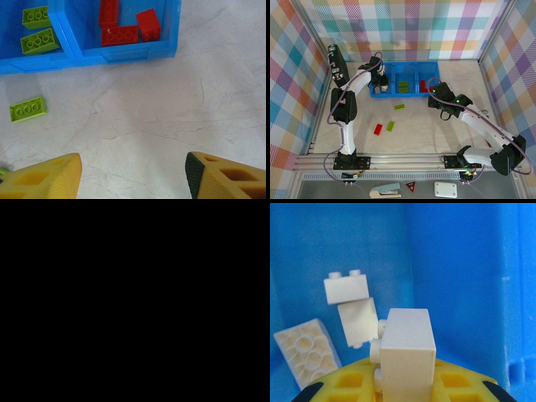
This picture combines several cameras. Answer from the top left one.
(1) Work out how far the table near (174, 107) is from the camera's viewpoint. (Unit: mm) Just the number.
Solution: 273
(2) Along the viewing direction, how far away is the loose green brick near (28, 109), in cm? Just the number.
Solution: 29.8
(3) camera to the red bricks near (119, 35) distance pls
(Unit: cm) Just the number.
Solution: 28.5
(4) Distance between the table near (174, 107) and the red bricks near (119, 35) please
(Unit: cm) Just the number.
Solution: 15.7
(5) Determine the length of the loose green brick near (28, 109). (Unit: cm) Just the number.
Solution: 6.7
